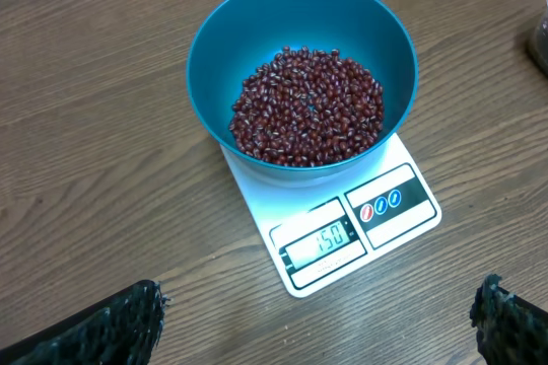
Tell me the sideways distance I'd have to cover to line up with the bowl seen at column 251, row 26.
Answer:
left by 6.2 centimeters
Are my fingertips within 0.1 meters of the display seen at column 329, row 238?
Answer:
no
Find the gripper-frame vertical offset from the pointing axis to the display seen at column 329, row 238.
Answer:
down by 9.6 centimeters
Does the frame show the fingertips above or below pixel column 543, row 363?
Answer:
above
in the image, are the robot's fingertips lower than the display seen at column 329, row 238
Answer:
yes
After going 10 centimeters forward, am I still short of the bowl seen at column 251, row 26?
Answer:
yes
